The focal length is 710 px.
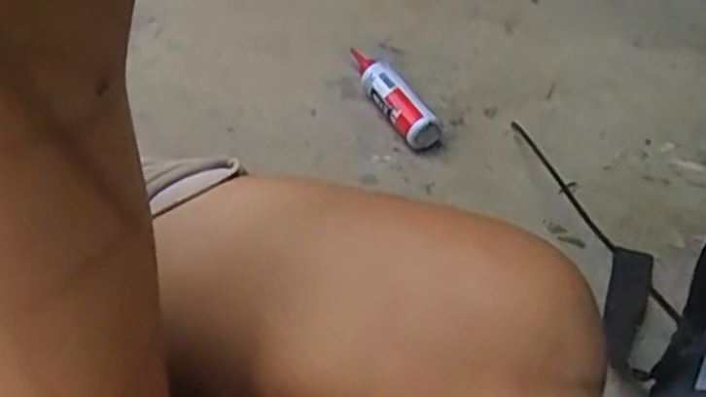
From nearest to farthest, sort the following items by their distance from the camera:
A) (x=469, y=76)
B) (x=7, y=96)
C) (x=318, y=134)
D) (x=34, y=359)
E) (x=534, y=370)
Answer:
(x=7, y=96), (x=34, y=359), (x=534, y=370), (x=318, y=134), (x=469, y=76)

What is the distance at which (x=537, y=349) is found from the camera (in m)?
0.317

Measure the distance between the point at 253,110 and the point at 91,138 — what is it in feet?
2.009

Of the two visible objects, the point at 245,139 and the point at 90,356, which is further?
the point at 245,139

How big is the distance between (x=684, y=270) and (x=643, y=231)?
0.180 ft

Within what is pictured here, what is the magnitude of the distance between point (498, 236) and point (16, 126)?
0.223 metres

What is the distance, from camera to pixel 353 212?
0.397 metres

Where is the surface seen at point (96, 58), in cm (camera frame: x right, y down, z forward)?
(-8.2, -4.5, 22.9)

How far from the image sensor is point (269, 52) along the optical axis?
37.44 inches

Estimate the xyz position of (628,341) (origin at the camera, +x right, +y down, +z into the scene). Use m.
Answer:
(0.236, 0.122, 0.610)

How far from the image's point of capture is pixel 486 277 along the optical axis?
327 millimetres

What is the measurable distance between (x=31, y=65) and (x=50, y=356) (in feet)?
0.310

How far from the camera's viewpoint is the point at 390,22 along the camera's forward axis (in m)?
1.132

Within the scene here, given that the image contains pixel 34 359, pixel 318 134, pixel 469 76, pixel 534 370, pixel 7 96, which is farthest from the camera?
pixel 469 76

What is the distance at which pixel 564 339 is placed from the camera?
0.323 meters

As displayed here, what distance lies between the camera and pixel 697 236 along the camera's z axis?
709 mm

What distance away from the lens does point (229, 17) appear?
994 millimetres

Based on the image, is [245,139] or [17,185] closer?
[17,185]

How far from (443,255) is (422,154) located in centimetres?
44.1

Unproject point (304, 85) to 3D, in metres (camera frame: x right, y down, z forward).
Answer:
(-0.059, -0.138, 0.866)

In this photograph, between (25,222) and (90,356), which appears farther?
(90,356)

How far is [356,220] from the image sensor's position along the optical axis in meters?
0.390

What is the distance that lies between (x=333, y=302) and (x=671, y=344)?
37.7 centimetres
